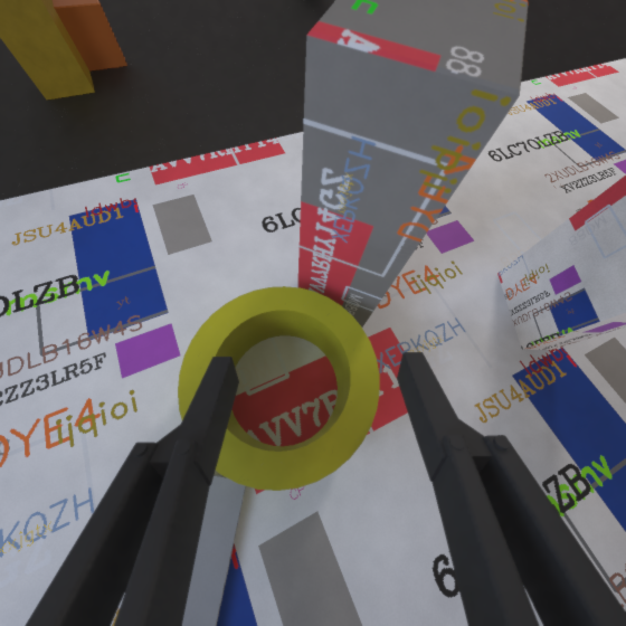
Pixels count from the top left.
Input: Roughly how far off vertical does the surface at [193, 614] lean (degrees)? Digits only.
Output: 90
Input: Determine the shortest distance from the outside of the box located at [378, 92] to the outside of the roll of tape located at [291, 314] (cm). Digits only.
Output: 1
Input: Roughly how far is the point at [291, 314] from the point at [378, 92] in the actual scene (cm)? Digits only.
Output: 12
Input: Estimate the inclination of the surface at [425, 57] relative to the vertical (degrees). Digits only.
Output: 89
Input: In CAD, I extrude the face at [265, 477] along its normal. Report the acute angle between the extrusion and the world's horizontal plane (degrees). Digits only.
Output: 90
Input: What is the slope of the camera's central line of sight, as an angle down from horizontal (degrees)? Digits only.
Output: 66
